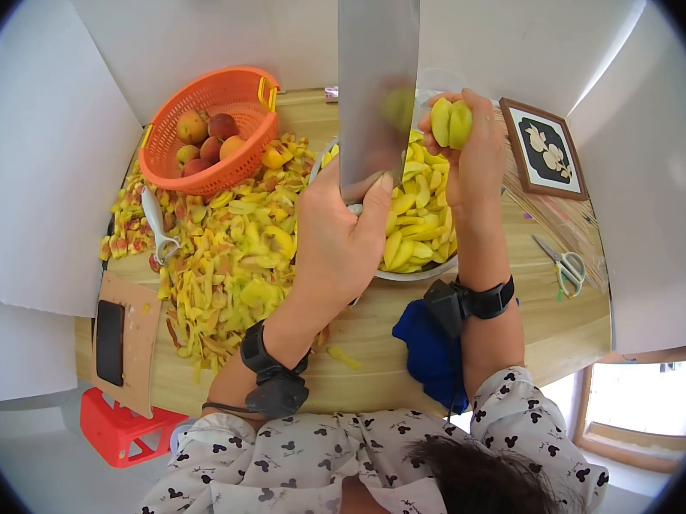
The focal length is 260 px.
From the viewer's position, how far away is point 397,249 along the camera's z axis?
1.064ft

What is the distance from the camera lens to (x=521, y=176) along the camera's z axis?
420 mm

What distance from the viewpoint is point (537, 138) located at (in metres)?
0.422

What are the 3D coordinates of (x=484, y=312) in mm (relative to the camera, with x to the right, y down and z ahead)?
(152, 60, 250)

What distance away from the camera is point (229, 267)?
318mm

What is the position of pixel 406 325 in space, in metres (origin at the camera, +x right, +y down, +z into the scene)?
(0.092, 0.099, 0.365)

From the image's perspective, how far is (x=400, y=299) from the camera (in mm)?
384

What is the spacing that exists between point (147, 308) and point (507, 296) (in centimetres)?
53.2

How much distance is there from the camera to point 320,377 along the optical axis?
0.354 meters

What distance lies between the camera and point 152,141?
37.0 cm

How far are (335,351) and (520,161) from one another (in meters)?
0.490

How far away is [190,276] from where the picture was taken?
34.5 cm

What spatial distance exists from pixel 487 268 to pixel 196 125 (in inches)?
20.16

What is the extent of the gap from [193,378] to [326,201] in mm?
369

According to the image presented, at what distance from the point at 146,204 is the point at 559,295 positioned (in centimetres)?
78.8

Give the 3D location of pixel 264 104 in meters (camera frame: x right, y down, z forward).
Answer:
(-0.114, -0.222, 0.326)

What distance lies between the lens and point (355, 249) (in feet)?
0.584
